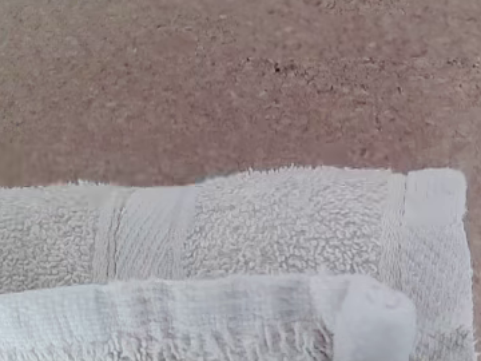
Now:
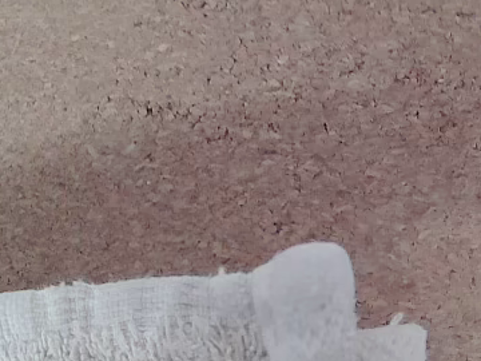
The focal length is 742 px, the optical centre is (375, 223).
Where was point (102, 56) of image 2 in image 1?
[243, 31]
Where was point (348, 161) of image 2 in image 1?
[413, 112]
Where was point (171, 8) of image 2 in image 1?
[295, 3]
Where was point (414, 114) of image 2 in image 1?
[458, 85]
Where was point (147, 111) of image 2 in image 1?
[275, 69]
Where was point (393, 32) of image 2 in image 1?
[447, 32]
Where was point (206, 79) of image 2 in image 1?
[319, 52]
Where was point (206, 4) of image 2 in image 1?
[321, 3]
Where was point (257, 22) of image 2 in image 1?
[355, 18]
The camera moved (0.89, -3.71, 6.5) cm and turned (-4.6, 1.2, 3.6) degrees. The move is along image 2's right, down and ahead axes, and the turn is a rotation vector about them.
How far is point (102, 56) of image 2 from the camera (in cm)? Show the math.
Same point in image 1: (243, 31)
Lens distortion: too large to triangulate
Estimated depth ≈ 14.2 cm
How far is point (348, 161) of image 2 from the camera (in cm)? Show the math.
Same point in image 1: (413, 112)
Lens distortion: small
Without the rotation = (413, 112) rotated by (4.6, -1.2, -3.6) degrees = (389, 49)
Parallax in y = 49 − 161 = -112 px
Pixels from centre = 49 − 223 = -174 px
Depth = (focal length × move down − pixels from centre × move ahead) / parallax = (742 × (-3.71) − (-174) × 6.5) / (-112) = (-2752.82 − (-1131)) / (-112) = -1621.82 / (-112) = 14.5 cm
